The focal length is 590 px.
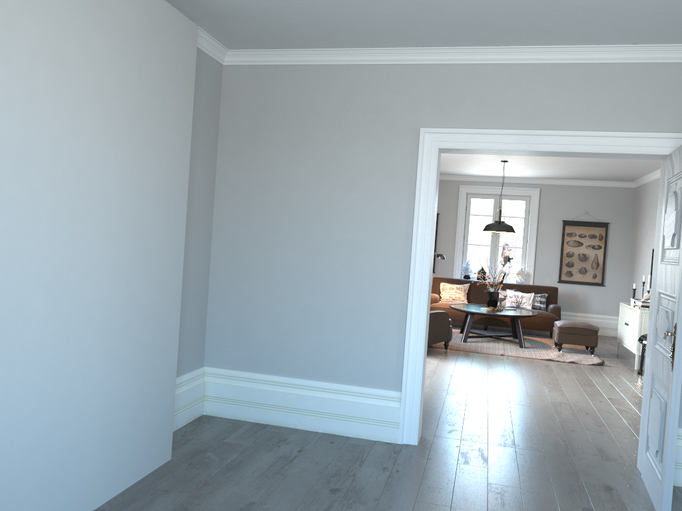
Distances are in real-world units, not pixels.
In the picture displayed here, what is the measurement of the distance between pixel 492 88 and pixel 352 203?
123cm

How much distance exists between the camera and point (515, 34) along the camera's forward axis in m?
3.66

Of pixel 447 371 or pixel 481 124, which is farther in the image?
pixel 447 371

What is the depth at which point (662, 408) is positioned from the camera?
3323 millimetres

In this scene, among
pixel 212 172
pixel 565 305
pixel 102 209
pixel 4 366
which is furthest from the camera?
pixel 565 305

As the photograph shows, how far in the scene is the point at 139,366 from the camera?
10.4ft

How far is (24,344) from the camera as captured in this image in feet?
7.74

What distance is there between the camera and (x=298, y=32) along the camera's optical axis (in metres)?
3.89

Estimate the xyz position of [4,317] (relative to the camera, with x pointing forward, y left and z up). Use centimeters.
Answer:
(225, 128, -25)

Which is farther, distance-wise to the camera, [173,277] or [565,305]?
[565,305]

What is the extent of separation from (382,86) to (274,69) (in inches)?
32.8

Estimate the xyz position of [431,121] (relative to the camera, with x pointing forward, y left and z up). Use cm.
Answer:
(409, -62, 90)

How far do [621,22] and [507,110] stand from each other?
33.5 inches

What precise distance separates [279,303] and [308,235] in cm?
55

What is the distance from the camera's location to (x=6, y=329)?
89.2 inches

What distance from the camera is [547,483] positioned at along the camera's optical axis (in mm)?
3589

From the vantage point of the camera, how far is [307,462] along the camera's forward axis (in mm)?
3666

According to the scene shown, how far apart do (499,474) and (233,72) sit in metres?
3.37

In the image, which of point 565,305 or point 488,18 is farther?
point 565,305

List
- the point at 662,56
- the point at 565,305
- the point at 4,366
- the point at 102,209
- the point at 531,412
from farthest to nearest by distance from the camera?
the point at 565,305, the point at 531,412, the point at 662,56, the point at 102,209, the point at 4,366

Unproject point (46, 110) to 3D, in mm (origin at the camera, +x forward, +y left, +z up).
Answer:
(2382, 1189, 572)

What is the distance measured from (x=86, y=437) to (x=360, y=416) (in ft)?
6.42

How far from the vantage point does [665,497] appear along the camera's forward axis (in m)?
3.08
